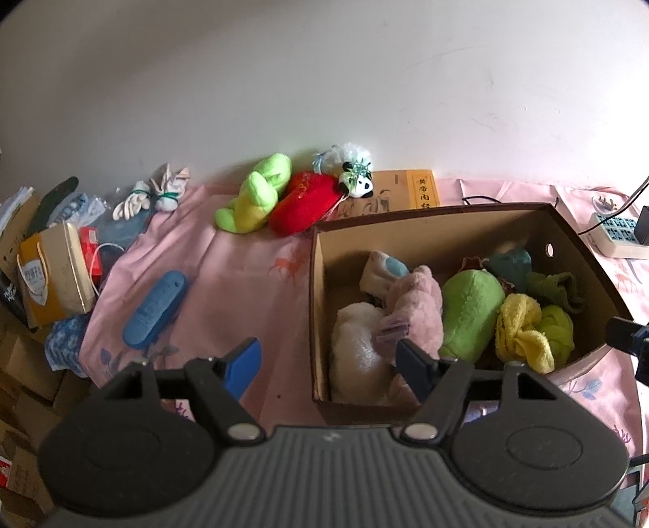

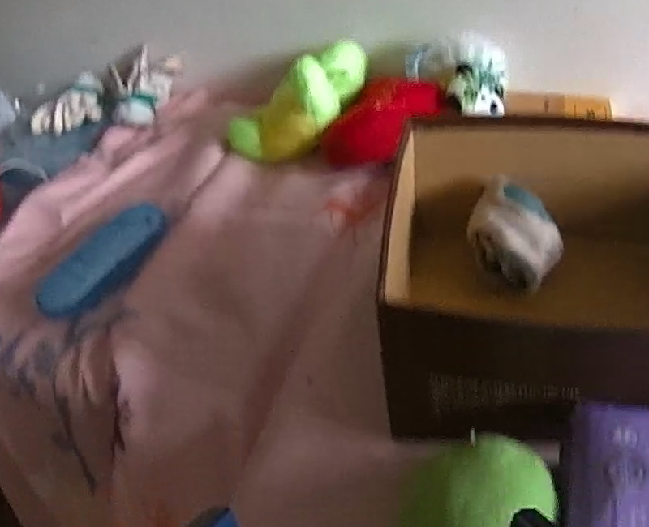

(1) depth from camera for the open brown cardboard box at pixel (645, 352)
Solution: Approx. 24.3 centimetres.
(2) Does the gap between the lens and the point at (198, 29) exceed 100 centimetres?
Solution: No.
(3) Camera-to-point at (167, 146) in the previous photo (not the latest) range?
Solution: Approx. 59.1 centimetres.
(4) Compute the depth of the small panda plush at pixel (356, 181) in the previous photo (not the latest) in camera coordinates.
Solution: Approx. 51.7 centimetres.
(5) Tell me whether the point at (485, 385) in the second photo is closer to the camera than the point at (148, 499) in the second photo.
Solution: Yes.
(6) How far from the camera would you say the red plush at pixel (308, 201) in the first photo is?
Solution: Approx. 48.8 centimetres.
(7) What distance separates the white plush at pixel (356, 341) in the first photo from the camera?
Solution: Approx. 26.1 centimetres.
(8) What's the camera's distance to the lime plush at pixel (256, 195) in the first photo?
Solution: Approx. 47.0 centimetres.
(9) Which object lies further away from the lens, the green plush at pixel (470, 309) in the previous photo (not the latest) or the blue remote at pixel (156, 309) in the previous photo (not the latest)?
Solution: The blue remote.
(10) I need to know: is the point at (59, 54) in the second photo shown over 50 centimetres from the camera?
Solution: Yes.
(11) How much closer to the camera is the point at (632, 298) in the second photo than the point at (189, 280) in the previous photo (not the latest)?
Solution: 6.1 centimetres.
